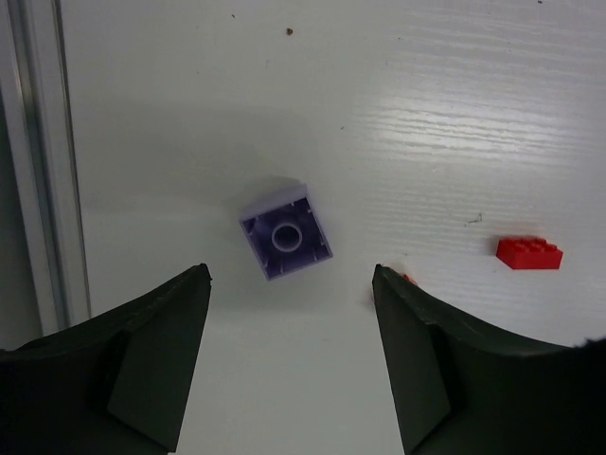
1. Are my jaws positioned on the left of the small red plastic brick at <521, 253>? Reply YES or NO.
YES
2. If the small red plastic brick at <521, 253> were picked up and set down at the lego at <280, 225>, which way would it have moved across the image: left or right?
left
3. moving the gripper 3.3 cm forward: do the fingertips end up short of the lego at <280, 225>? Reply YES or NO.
NO
